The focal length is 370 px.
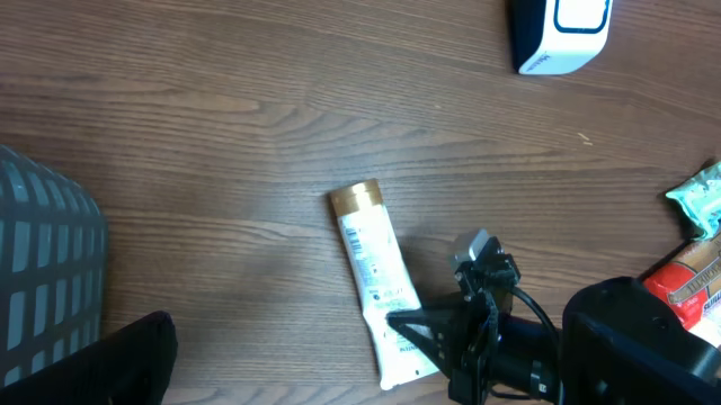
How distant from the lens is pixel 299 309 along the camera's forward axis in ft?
1.22

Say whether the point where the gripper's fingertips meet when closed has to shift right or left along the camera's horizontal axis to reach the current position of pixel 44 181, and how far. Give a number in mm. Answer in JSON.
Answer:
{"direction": "left", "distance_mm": 189}

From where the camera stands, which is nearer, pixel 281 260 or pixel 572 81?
pixel 281 260

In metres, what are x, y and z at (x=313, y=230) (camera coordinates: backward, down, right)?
(-0.381, 0.027, -0.050)

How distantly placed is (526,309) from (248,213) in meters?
0.34

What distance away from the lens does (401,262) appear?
369 millimetres

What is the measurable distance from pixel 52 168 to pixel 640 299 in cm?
46.7

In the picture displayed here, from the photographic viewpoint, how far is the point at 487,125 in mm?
441

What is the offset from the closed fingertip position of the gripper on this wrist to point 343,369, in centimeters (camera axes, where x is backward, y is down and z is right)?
(-28.3, 13.8, -1.9)

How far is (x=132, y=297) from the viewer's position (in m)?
0.34

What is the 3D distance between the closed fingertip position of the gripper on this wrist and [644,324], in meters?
0.20

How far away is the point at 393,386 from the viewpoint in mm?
391

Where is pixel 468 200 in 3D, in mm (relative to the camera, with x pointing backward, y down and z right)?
(-427, -4, 123)

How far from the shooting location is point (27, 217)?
18.4cm

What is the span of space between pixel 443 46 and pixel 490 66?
0.07 meters

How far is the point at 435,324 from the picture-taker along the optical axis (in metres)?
0.32

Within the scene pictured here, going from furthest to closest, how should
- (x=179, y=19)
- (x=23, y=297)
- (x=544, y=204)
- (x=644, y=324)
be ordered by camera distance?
(x=544, y=204) → (x=179, y=19) → (x=644, y=324) → (x=23, y=297)

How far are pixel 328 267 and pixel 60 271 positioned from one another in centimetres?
22.0

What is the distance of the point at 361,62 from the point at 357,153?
0.339ft

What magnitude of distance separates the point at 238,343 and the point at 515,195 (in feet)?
1.16

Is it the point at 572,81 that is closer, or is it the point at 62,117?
the point at 62,117

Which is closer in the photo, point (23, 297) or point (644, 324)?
point (23, 297)

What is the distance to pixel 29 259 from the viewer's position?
187mm

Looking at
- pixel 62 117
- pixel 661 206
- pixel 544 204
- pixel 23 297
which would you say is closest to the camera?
pixel 23 297

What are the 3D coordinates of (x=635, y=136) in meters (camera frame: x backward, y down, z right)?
(-0.499, -0.093, 0.377)

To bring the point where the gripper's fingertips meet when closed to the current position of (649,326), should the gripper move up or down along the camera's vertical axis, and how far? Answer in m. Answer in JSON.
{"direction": "down", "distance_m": 0.036}

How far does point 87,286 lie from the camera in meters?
0.27
